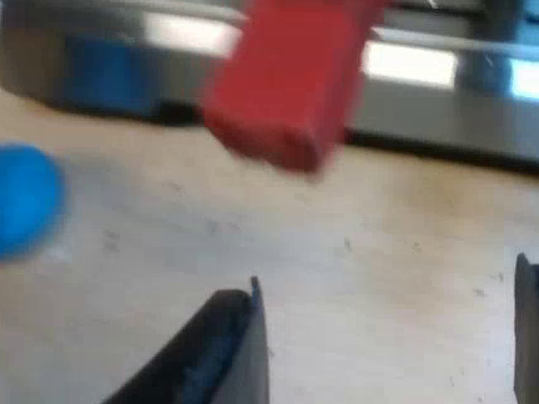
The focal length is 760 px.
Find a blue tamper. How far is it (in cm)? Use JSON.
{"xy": [3, 198], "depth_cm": 28.7}
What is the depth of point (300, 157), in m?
0.131
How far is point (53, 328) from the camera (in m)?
0.288
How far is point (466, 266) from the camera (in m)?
0.276
